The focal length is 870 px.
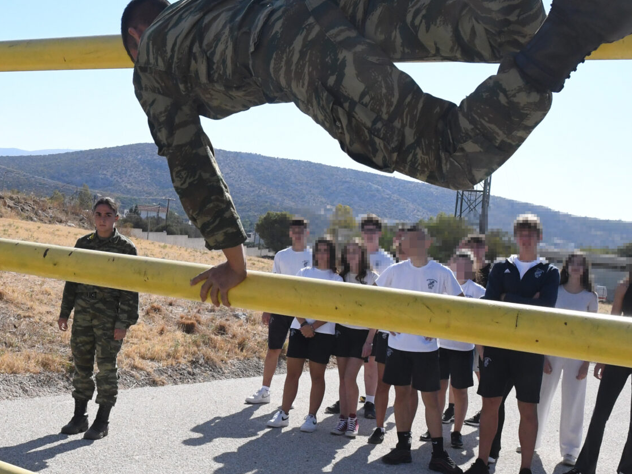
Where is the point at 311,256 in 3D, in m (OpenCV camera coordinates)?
(-0.06, 0.19, 8.31)

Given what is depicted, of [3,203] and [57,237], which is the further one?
[3,203]

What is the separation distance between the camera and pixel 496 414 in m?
6.58

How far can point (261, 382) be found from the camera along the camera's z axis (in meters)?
10.4

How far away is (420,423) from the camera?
8635 millimetres

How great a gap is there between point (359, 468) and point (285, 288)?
471 cm

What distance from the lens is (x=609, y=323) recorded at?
178 cm

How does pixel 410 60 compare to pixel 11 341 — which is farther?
pixel 11 341

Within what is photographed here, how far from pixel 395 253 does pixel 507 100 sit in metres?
6.74

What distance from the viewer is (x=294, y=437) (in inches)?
295

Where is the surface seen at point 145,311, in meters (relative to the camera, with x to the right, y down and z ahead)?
(-2.59, 1.13, 13.00)

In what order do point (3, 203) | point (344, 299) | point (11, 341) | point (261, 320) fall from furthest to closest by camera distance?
point (3, 203) → point (261, 320) → point (11, 341) → point (344, 299)

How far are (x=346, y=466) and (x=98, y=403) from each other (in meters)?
2.01

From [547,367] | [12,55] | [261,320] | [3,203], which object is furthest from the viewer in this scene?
[3,203]

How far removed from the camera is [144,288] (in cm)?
227

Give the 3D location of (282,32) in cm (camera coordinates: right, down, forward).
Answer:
(-9, -51, 221)

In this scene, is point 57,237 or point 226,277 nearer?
point 226,277

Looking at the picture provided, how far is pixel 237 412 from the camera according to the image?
330 inches

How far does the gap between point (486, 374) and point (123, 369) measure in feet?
15.7

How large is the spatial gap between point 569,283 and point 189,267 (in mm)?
5551

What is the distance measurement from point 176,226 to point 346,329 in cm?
3771

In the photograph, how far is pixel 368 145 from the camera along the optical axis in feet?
7.03

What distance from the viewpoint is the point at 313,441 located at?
24.2ft
